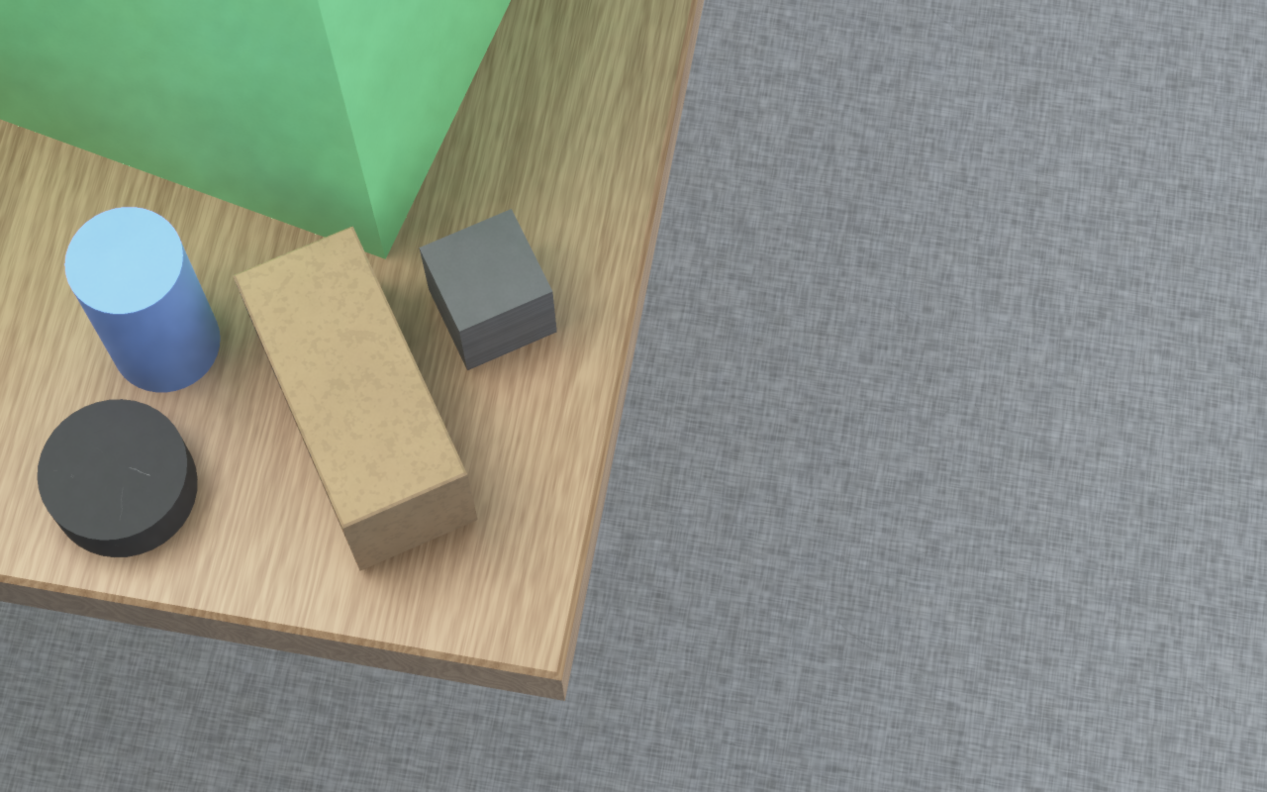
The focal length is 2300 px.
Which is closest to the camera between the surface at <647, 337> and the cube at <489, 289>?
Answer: The cube at <489, 289>
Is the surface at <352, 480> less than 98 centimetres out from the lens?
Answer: Yes
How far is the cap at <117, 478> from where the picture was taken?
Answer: 74.1 centimetres
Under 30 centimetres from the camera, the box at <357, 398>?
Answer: No
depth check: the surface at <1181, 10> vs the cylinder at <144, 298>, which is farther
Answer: The surface at <1181, 10>
